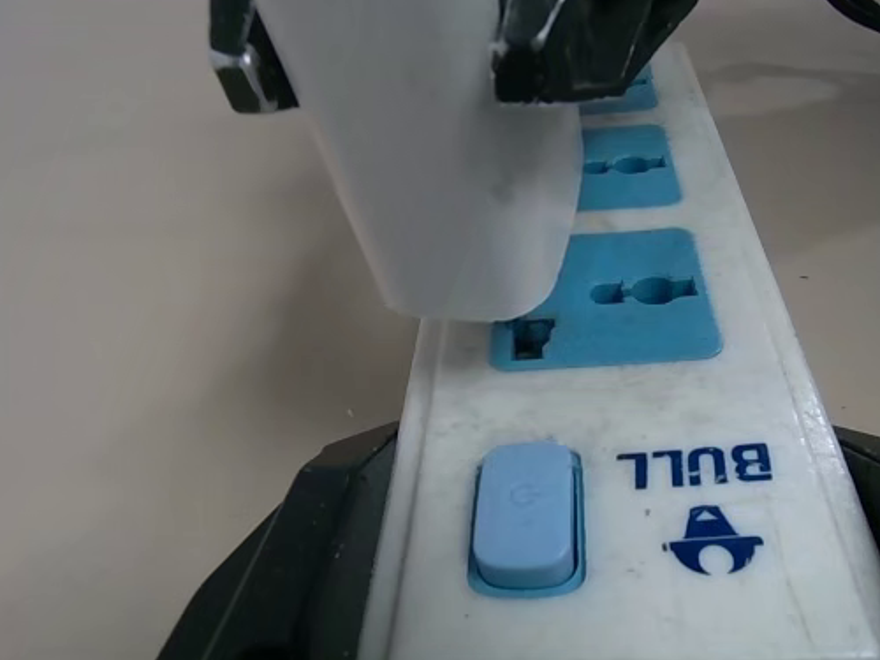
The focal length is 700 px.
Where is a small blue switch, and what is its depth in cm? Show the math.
Position in the image: (528, 511)
Edges: (474, 518), (578, 518)
Apparent span = 578 - 474 = 104 px
Actual span: about 1.1 cm
Depth = focal length * actual span / apparent span = 700 * 1.1 / 104 = 7.4 cm
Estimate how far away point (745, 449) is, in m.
0.083
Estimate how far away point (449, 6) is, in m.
0.058
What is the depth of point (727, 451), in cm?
8.3
